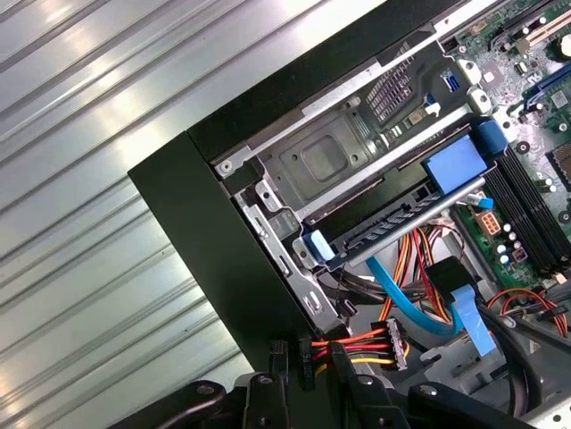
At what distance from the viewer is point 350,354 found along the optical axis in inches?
6.70

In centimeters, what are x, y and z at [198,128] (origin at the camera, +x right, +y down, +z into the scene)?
(-4.2, -4.3, 16.8)

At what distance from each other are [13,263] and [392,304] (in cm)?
36.5

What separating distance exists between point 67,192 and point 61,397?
206 mm

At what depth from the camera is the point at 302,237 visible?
0.187m

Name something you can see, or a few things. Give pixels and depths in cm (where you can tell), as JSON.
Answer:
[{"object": "light blue flat data cable", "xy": [401, 296]}, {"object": "disk", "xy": [384, 224], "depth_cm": 19.2}]

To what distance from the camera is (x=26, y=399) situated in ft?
1.156

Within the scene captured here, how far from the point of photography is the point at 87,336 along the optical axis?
0.351 metres

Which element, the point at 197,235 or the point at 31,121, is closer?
the point at 197,235

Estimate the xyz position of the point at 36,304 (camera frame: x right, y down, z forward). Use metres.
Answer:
(-0.251, 0.086, 0.351)

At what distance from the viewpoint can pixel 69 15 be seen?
1.115 ft

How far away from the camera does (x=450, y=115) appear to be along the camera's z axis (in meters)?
0.186

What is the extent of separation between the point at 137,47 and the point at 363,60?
0.267 metres

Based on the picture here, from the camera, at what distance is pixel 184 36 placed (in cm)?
34.0

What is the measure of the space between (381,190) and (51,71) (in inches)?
13.60

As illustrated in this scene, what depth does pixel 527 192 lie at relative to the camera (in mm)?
316

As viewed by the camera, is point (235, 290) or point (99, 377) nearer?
point (235, 290)

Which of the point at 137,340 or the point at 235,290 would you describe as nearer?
the point at 235,290
